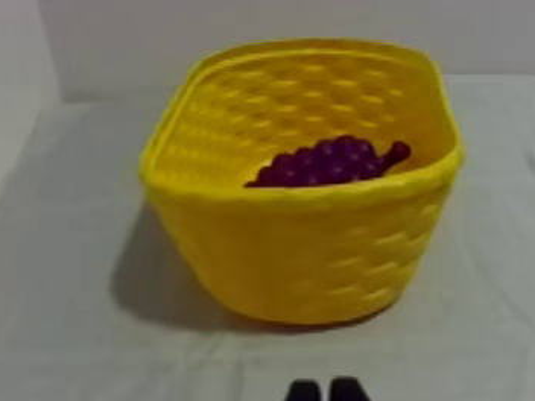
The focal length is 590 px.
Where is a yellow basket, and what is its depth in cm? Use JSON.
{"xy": [303, 254], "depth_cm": 32.7}
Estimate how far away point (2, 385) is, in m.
0.362
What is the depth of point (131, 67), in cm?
66.9
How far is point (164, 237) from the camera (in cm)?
46.6
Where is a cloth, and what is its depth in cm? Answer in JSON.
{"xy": [90, 389], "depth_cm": 35.6}
